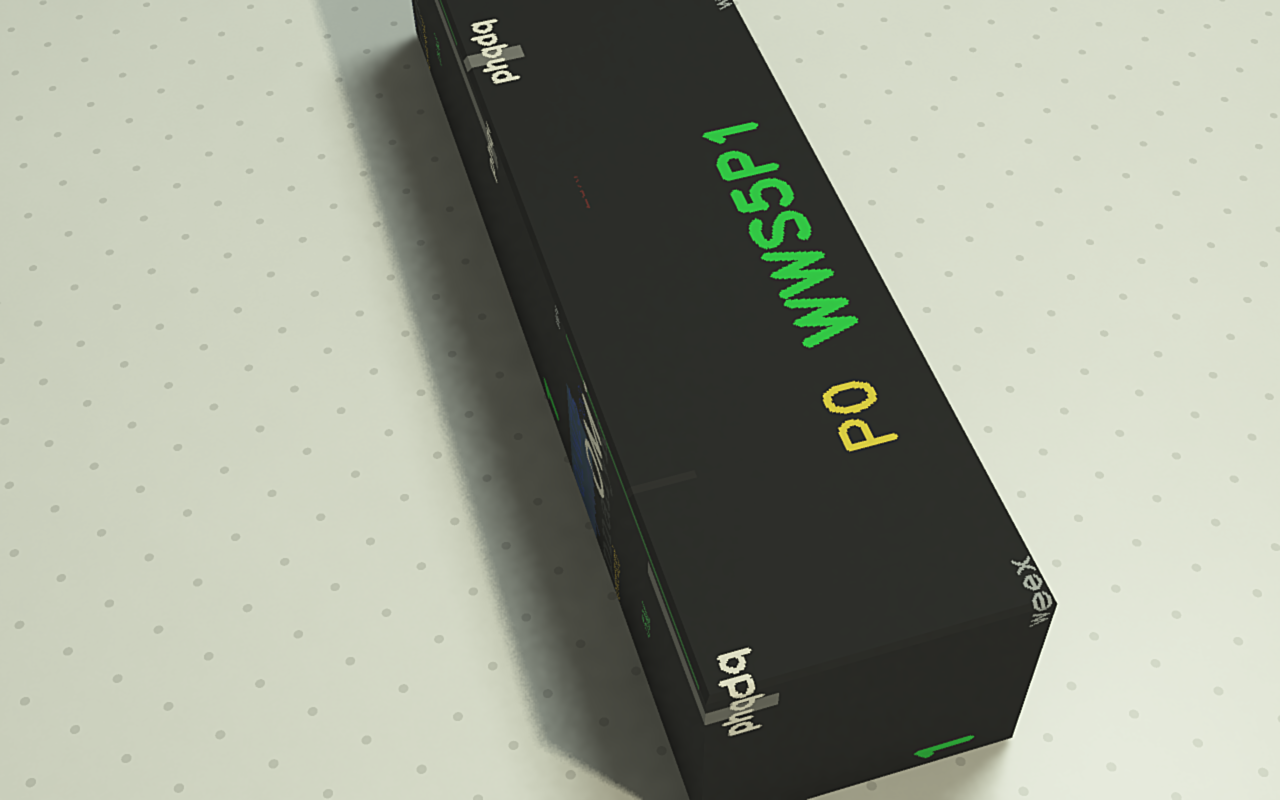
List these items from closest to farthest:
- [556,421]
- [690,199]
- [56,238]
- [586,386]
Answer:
[586,386], [690,199], [556,421], [56,238]

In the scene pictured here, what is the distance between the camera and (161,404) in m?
0.306

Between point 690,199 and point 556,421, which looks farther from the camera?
point 556,421

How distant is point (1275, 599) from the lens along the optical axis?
27.9 cm

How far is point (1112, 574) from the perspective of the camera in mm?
282

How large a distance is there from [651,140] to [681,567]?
84 millimetres

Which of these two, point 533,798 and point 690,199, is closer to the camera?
point 533,798

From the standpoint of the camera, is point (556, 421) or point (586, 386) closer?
point (586, 386)

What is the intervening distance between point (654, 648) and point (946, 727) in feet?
0.144

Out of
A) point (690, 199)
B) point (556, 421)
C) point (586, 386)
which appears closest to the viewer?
point (586, 386)

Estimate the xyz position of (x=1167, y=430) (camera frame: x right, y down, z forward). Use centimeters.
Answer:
(9.1, 0.5, 30.0)

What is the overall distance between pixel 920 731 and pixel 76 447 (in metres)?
0.152

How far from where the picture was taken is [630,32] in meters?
0.304

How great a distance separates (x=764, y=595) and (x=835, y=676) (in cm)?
1.4

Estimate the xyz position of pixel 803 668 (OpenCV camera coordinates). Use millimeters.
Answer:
(21, 35, 226)

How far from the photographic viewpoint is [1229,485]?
29.3 cm

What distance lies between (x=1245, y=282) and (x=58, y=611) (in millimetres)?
217

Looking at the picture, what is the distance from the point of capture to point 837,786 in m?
0.257

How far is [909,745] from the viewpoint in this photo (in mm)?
254

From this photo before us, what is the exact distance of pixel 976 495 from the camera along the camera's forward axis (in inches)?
9.56

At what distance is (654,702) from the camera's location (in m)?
0.269

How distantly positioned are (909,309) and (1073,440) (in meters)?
0.039

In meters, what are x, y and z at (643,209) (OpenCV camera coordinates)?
(0.001, -0.030, 0.278)
